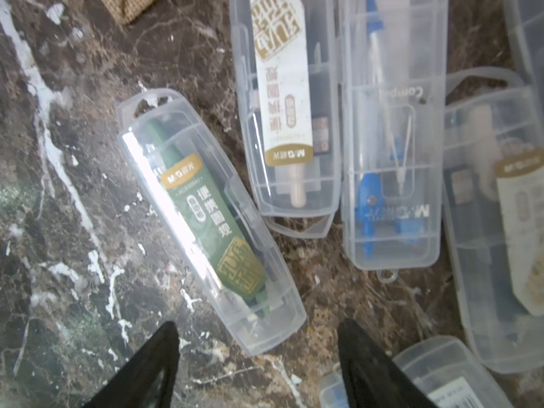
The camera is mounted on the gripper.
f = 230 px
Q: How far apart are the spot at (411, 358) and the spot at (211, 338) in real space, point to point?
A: Estimated: 11.6 cm.
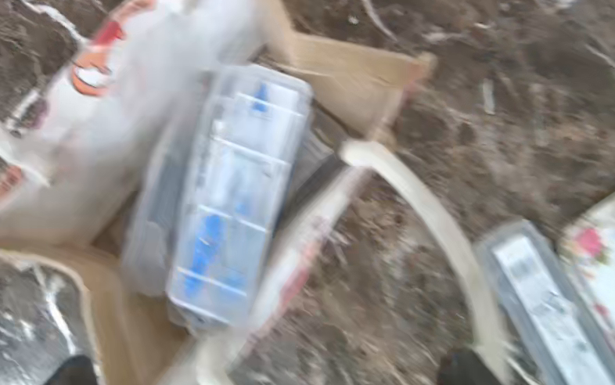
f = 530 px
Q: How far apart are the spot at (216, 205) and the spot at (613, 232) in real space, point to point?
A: Estimated: 28.9 cm.
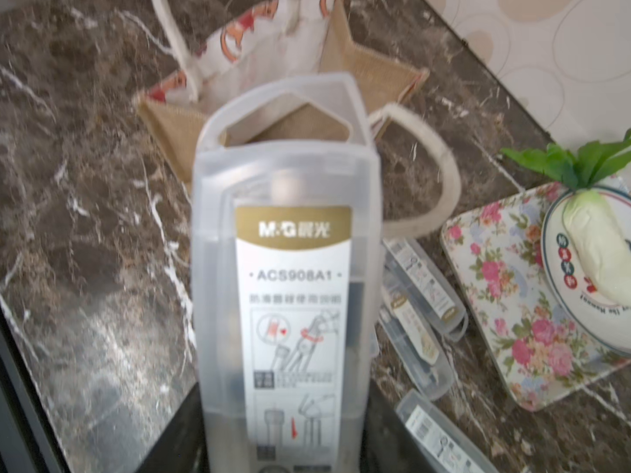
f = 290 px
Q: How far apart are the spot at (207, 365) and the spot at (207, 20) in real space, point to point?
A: Estimated: 49.3 cm.
